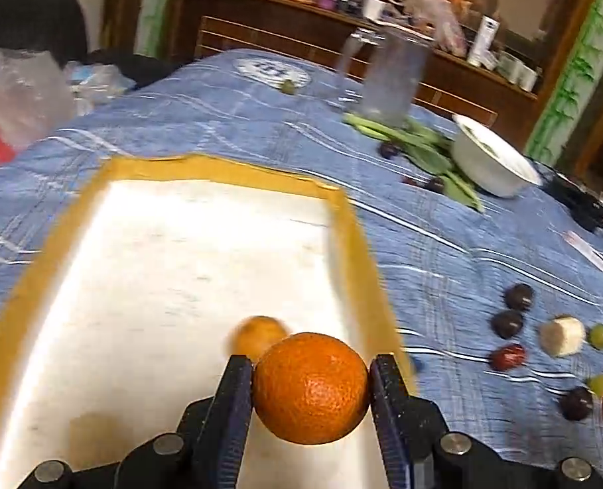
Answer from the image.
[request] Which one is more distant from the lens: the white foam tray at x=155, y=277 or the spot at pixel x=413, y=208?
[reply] The spot at pixel x=413, y=208
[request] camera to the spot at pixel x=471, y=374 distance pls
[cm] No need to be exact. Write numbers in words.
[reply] Twenty-four centimetres
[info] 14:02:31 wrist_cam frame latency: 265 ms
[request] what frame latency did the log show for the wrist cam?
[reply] the log showed a frame latency of 265 ms.
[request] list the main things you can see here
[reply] an orange fruit in a gripper, a tray with another round fruit in it, a clear pitcher, a white bowl, green leaves and some small dark fruits.
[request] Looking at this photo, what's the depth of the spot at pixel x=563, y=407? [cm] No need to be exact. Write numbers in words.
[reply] Twenty-four centimetres
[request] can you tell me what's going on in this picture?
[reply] a black gripper is holding an orange fruit over a white tray with a yellow rim, on a table with a blue cloth and other items scattered around.
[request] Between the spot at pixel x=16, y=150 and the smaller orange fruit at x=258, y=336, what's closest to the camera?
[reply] The smaller orange fruit at x=258, y=336
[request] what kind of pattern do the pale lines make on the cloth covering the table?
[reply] stripes
